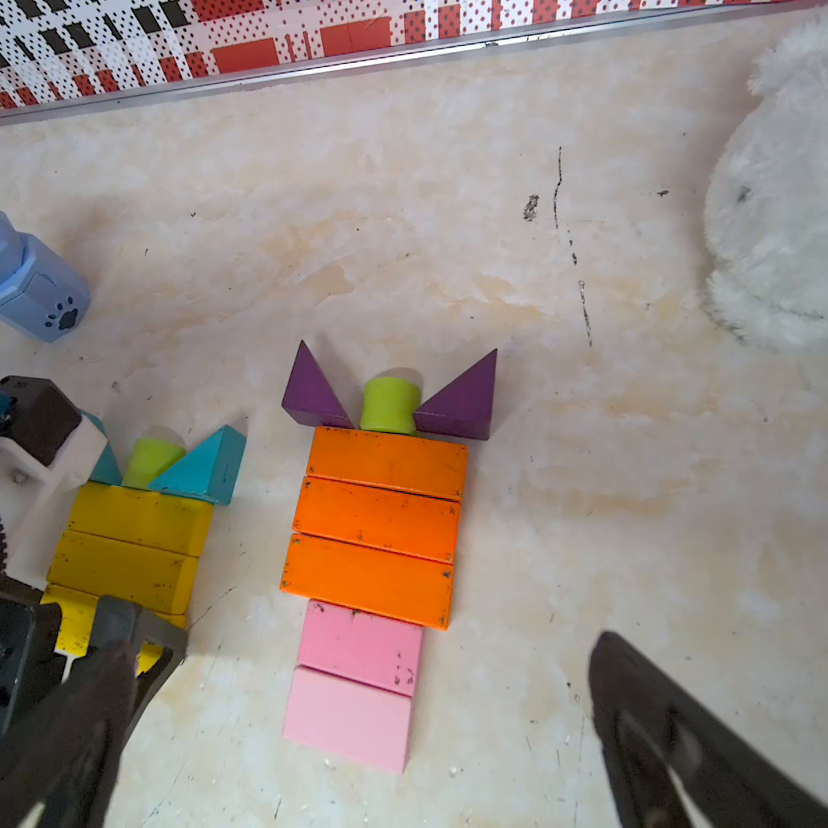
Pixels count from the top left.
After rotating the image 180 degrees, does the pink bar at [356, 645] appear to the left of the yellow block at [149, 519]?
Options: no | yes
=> yes
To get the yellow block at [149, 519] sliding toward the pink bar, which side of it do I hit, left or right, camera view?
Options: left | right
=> left
